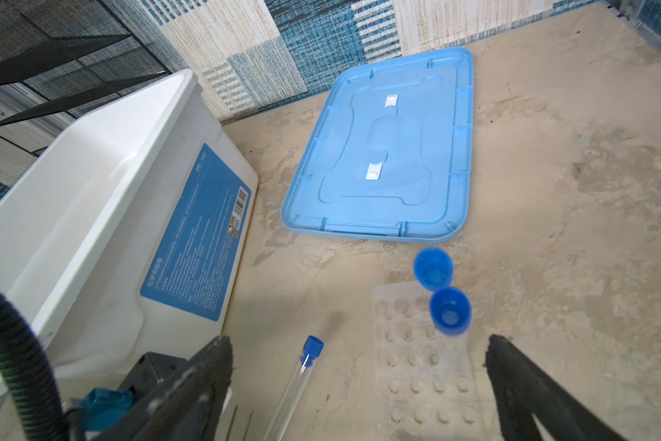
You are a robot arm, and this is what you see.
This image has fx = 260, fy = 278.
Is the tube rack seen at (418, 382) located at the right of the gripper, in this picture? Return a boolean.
True

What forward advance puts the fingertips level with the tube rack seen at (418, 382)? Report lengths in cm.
7.7

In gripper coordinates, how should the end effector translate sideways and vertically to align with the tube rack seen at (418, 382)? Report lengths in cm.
right 5.3 and down 14.4

